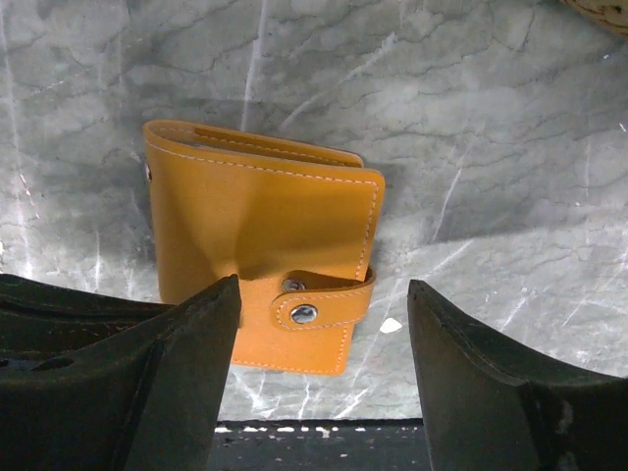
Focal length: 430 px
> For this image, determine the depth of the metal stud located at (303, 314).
6.2 in
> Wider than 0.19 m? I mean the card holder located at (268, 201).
no
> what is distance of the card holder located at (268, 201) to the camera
5.5 in
